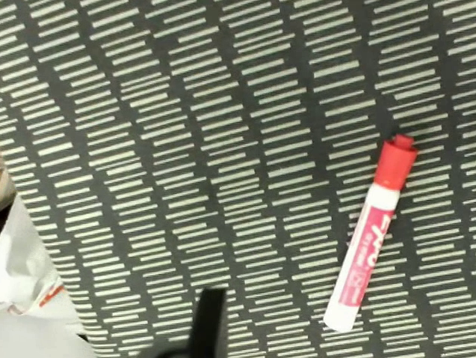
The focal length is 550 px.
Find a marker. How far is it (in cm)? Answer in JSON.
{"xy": [397, 156], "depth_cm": 29.1}
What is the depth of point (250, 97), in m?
0.30
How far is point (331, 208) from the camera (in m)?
0.32
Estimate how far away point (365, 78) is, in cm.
28.6
